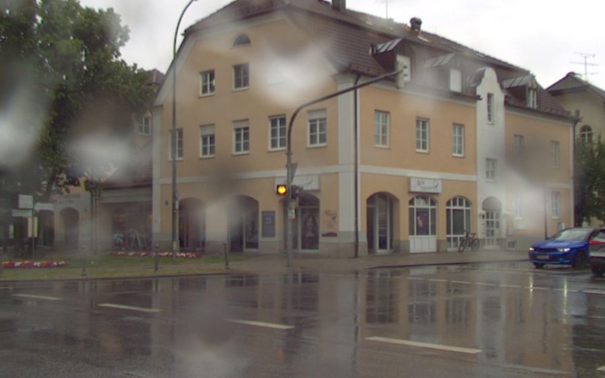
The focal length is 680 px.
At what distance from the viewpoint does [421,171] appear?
33.2m

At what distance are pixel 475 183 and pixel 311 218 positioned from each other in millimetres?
9528

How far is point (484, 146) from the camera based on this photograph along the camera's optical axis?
3706 centimetres

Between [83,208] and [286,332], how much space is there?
53.1ft

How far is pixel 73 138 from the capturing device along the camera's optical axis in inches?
1113

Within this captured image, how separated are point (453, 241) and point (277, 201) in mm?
9479

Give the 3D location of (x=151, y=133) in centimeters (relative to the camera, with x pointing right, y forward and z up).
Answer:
(-977, 4385, 352)

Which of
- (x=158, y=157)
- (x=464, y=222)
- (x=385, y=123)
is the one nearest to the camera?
(x=385, y=123)

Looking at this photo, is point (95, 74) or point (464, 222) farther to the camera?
point (464, 222)

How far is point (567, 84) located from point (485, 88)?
25128 mm

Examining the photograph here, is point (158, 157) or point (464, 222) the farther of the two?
point (464, 222)

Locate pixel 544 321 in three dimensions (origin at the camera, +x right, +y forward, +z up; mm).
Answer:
(14244, 40558, -7596)

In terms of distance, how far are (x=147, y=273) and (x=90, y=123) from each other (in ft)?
28.7

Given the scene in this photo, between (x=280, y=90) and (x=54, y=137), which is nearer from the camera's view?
(x=54, y=137)

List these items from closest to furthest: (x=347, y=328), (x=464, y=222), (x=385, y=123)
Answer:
(x=347, y=328)
(x=385, y=123)
(x=464, y=222)

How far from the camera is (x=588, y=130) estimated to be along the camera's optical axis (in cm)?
6201

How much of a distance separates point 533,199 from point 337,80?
1660 cm

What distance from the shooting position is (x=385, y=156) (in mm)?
31427

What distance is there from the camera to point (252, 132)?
33.1 meters

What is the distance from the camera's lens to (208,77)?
3506 cm

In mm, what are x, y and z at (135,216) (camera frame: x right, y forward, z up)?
(-10507, 42395, -1683)

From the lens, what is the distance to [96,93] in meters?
29.2

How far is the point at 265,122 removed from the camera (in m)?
32.6
